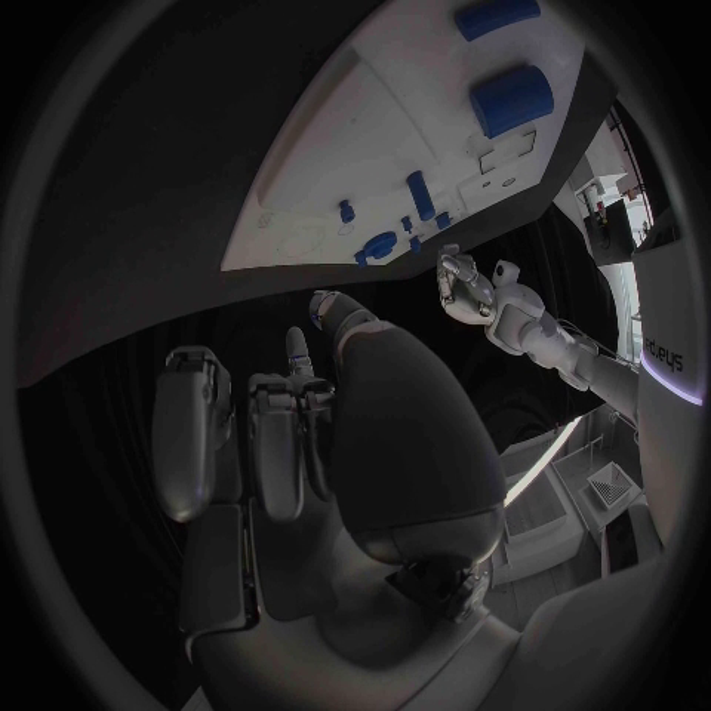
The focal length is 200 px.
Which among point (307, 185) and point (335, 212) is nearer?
point (307, 185)

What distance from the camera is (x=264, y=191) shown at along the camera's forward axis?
0.12m

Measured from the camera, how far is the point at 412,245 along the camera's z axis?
365 mm

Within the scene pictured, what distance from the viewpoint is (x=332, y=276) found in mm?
417

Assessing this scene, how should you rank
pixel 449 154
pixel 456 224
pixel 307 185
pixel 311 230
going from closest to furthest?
pixel 307 185, pixel 449 154, pixel 311 230, pixel 456 224

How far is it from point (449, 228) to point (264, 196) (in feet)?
1.35

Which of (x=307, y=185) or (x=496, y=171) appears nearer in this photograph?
(x=307, y=185)

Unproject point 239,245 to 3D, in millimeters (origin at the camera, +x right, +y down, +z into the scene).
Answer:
(-117, -93, 177)

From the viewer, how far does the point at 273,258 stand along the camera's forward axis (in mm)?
238

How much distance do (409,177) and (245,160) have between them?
5.61 inches

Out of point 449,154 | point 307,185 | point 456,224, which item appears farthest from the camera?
point 456,224

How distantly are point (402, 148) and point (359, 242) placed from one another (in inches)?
7.11

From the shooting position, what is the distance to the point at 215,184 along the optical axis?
0.10 metres

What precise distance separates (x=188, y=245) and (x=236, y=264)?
6.9cm

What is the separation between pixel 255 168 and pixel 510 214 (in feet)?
1.93

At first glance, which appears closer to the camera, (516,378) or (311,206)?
(311,206)

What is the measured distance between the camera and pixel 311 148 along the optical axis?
0.10 meters

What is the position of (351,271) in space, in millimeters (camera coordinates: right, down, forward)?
(3, -155, 445)

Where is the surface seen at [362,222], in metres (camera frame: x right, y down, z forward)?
(0.015, -0.140, 0.241)

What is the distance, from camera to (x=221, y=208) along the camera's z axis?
0.417ft

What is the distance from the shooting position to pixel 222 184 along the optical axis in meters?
0.11

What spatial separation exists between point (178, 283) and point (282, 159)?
7.03 inches

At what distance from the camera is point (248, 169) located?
0.11 meters
